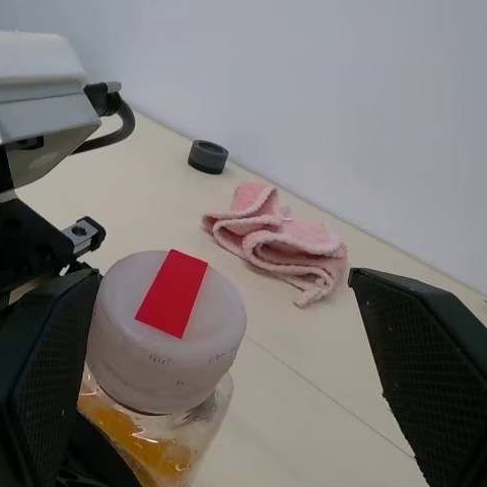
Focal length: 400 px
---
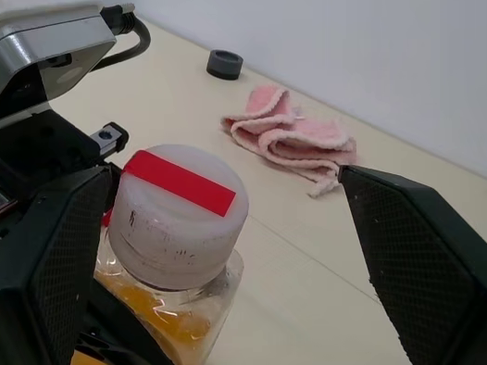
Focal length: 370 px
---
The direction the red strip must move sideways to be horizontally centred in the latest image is right.
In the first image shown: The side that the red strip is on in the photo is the left.
